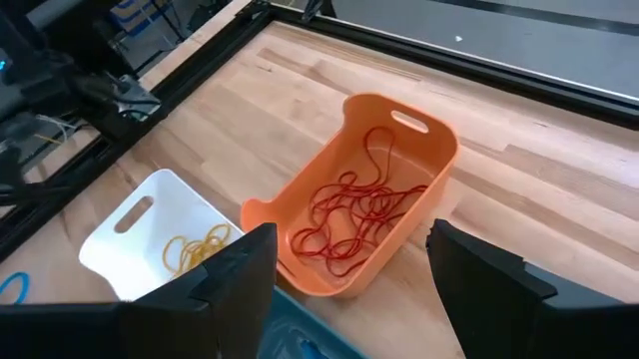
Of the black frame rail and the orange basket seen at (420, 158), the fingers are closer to the orange basket.
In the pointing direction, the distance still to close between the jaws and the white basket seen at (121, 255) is 250 mm.
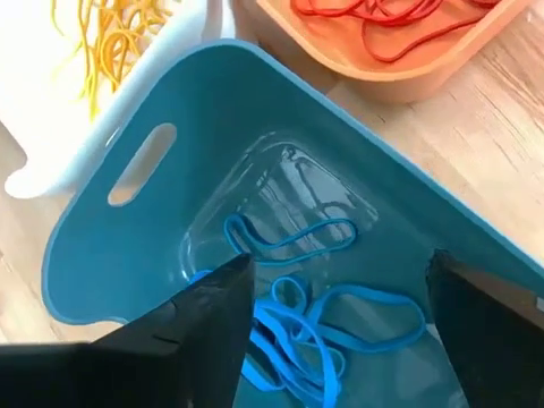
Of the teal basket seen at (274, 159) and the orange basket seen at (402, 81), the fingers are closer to the orange basket.
